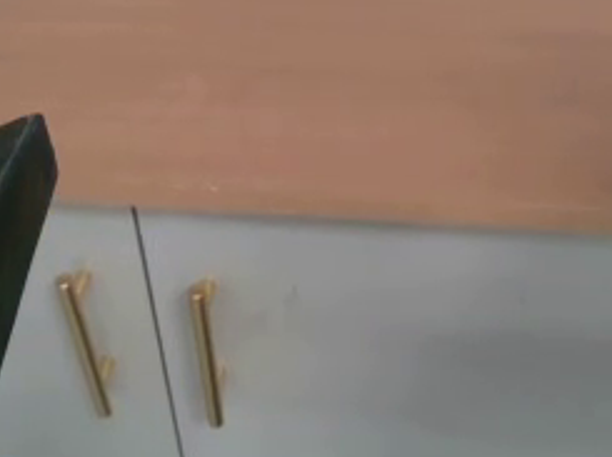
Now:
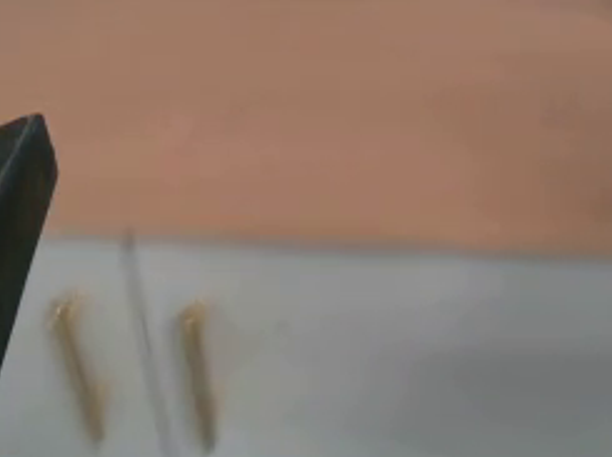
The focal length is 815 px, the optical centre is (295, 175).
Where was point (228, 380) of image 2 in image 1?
[235, 357]
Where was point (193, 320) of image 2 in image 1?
[201, 296]
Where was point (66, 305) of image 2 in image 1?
[73, 281]
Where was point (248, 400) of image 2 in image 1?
[255, 378]
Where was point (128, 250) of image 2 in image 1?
[136, 223]
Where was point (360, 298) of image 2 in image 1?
[369, 276]
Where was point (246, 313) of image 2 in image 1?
[253, 289]
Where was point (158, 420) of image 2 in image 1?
[165, 396]
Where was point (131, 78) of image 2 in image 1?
[141, 52]
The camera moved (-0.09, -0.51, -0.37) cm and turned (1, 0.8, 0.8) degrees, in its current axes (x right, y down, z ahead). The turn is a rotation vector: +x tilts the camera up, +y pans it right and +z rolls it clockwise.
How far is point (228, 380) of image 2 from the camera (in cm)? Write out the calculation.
Same point in image 1: (235, 357)
Lens distortion: small
With the camera's turn undone = (235, 357) rotated by (-1, -0.8, -0.8) degrees = (226, 373)
Parallax in y = 373 − 380 = -7 px, too small to triangulate
Estimated depth ≈ 54.5 cm
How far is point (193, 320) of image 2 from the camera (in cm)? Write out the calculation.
Same point in image 1: (201, 296)
Lens distortion: small
With the camera's turn undone = (201, 296) rotated by (-1, -0.8, -0.8) degrees = (191, 312)
Parallax in y = 312 − 320 = -8 px, too small to triangulate
Estimated depth ≈ 48.8 cm
